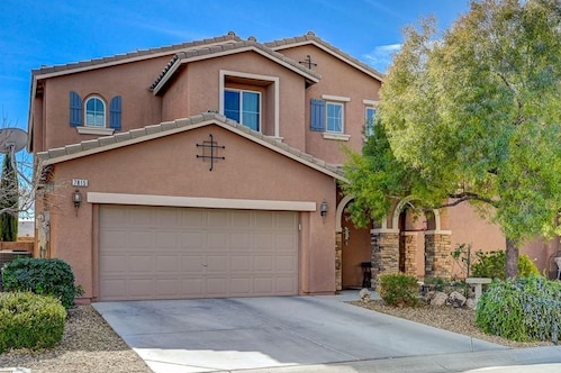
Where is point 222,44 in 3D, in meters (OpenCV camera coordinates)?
(-1.80, -4.38, 18.02)

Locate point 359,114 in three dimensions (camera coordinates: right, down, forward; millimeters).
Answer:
(2622, -2420, 19665)

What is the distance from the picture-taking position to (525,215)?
10.8 meters

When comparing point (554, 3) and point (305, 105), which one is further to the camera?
point (305, 105)

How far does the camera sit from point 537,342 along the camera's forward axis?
9.85 metres

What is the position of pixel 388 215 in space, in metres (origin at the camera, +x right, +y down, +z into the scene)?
(2.82, 0.75, 15.38)

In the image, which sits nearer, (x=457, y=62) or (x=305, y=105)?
(x=457, y=62)

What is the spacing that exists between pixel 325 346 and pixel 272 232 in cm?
598

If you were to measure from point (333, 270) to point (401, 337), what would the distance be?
17.6ft

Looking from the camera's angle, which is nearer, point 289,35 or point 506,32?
point 506,32

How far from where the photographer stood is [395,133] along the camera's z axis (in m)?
12.6

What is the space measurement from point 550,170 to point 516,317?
2.78m

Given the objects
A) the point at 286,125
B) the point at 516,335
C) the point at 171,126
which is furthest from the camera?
the point at 286,125

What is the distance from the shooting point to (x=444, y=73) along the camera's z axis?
11.4 meters

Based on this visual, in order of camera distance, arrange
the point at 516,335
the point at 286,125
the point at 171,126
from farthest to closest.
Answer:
the point at 286,125 → the point at 171,126 → the point at 516,335

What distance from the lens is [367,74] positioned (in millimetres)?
19914

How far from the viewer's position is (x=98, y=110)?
17.2 m

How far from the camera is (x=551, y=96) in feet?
35.2

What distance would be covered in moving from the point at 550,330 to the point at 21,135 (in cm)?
1013

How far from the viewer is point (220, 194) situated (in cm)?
1389

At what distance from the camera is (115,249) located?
42.9 ft

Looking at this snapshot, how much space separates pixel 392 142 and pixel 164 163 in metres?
5.15

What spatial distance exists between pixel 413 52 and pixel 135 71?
8.82m
